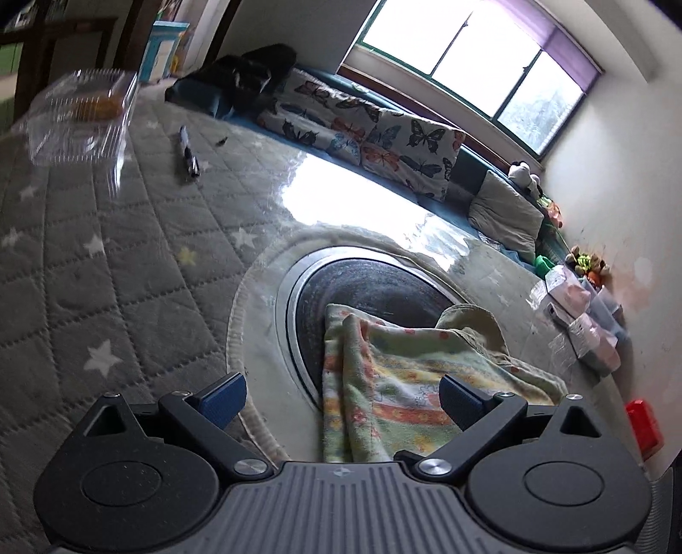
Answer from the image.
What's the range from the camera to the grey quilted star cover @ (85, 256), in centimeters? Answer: 17.2 centimeters
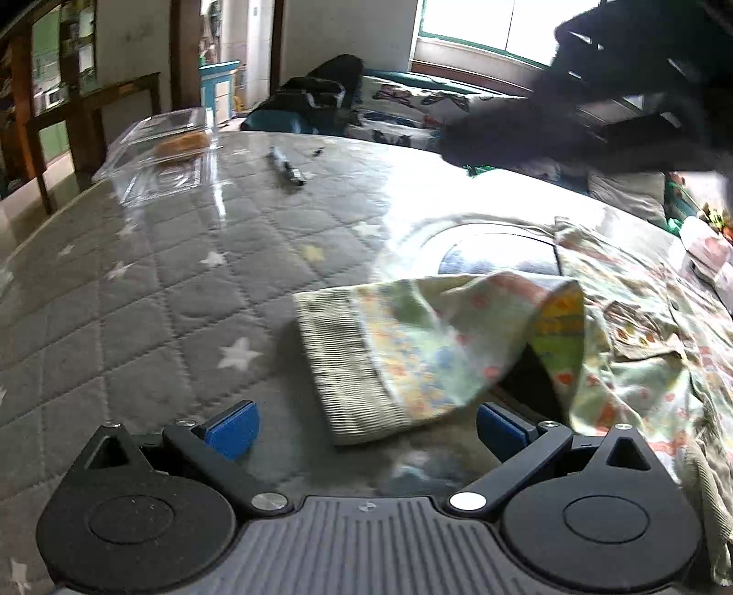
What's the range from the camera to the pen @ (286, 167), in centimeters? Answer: 36.3 centimeters
